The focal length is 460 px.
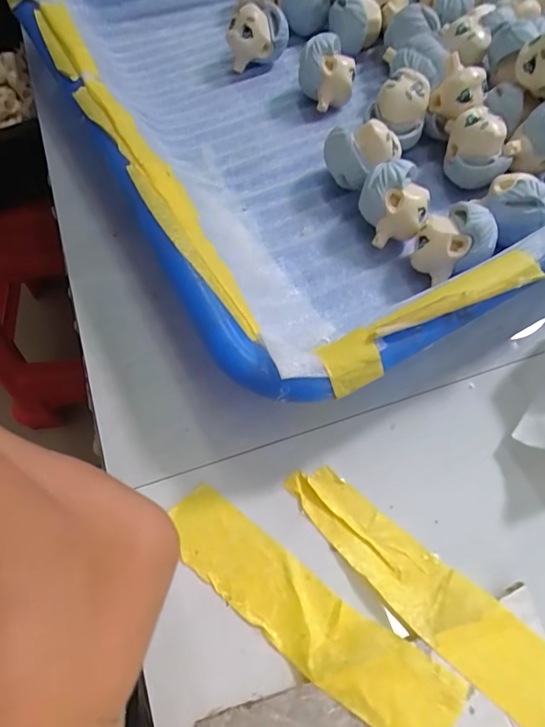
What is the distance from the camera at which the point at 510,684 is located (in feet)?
0.37

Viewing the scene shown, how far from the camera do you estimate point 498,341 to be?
16.1 centimetres

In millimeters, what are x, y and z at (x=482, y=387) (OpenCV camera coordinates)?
(70, 8, 154)

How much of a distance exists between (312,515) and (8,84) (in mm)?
554

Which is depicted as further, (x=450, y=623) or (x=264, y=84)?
(x=264, y=84)

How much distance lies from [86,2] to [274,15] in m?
0.09

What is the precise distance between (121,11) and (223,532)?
9.75 inches

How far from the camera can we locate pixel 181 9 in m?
0.24

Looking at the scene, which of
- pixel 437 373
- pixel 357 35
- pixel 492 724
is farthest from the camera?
pixel 357 35

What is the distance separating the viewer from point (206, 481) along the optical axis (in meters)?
0.14

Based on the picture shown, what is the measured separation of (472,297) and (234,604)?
0.344 feet

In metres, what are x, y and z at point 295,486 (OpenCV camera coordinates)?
(0.007, 0.036, 0.136)

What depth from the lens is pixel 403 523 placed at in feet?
0.44

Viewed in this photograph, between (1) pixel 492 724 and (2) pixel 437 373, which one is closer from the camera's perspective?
(1) pixel 492 724

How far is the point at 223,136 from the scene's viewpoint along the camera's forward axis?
0.20 meters

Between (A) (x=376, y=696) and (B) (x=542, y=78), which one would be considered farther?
(B) (x=542, y=78)

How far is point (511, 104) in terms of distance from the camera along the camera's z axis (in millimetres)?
181

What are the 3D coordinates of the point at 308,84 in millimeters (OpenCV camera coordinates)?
(16, -124, 206)

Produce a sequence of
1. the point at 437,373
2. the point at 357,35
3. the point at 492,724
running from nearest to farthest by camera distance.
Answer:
the point at 492,724, the point at 437,373, the point at 357,35

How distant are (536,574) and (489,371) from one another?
6.3 centimetres

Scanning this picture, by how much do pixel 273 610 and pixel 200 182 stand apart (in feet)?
0.49

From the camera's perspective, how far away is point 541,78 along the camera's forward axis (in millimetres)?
173

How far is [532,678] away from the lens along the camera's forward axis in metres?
0.11
